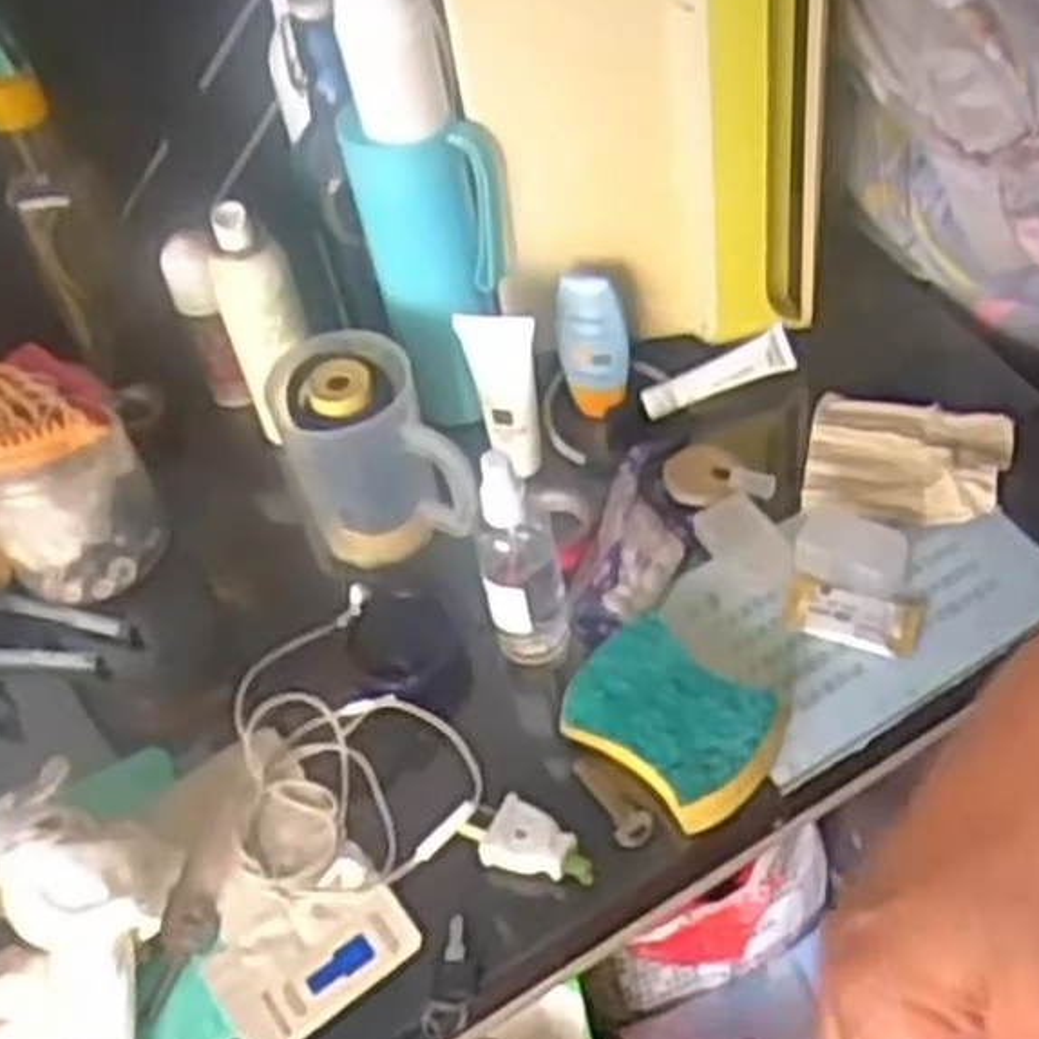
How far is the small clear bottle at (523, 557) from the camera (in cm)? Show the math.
Opposite edges: (491, 447), (542, 666)
Actual size ≈ 11.5 cm
Apparent size = √((542 − 491)² + (666 − 447)²) = 225 px
Focal length ≈ 1370 px
Depth = focal length × actual size / apparent size = 1370 × 11.5 / 225 = 70.0 cm
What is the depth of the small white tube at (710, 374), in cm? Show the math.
Opposite edges: (641, 404), (791, 343)
Actual size ≈ 10.2 cm
Apparent size = √((791 − 641)² + (404 − 343)²) = 162 px
Depth = focal length × actual size / apparent size = 1370 × 10.2 / 162 = 86.3 cm
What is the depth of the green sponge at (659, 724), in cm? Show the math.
Opposite edges: (594, 648), (763, 784)
Actual size ≈ 11.0 cm
Apparent size = √((763 − 594)² + (784 − 648)²) = 217 px
Depth = focal length × actual size / apparent size = 1370 × 11.0 / 217 = 69.4 cm
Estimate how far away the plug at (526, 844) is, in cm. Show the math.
Opposite edges: (471, 818), (589, 885)
Actual size ≈ 6.6 cm
Apparent size = √((589 − 471)² + (885 − 818)²) = 136 px
Depth = focal length × actual size / apparent size = 1370 × 6.6 / 136 = 66.5 cm
